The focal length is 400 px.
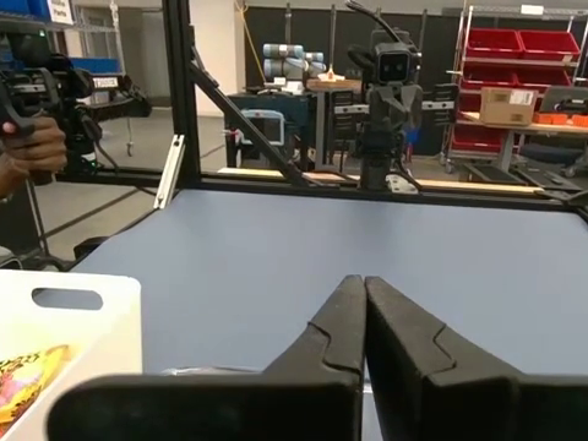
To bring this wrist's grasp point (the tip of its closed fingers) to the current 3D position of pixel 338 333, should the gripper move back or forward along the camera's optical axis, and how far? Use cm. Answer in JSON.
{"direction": "back", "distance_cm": 3.6}

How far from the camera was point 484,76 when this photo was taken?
12.522 ft

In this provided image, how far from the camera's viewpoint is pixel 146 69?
14.873 ft

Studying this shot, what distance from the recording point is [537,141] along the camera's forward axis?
10.951 feet

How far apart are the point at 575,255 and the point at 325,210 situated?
0.383m

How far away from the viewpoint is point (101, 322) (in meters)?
0.323

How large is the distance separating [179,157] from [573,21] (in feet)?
14.821

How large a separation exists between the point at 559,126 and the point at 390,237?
281.7cm

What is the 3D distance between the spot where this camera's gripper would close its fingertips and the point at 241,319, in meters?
0.308

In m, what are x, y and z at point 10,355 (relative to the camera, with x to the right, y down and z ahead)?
(-0.224, 0.107, 0.334)

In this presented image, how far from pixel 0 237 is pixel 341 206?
2148 mm

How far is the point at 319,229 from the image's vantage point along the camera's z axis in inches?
24.02

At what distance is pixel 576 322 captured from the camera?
0.383 m

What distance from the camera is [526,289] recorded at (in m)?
0.443

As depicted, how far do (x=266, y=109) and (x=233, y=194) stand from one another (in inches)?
81.04

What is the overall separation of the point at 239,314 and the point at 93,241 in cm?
27.7

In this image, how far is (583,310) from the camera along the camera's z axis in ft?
1.322

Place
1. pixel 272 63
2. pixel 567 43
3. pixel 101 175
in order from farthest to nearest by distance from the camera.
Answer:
1. pixel 567 43
2. pixel 272 63
3. pixel 101 175

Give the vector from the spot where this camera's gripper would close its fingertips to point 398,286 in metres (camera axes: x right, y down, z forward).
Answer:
(0.102, 0.057, 0.347)

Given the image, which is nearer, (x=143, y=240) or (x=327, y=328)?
(x=327, y=328)

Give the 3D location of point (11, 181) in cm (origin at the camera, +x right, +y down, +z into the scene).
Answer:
(-37.1, -5.1, 55.8)

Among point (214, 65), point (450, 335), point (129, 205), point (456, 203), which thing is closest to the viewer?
point (450, 335)

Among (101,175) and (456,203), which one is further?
(101,175)

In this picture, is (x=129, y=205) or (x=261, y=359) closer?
(x=261, y=359)

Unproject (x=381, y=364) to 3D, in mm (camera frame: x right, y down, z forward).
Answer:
(19, 30, 82)

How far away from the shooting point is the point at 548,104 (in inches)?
119.33

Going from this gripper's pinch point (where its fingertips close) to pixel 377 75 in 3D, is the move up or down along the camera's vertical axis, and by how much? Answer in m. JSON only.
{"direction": "up", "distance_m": 0.227}
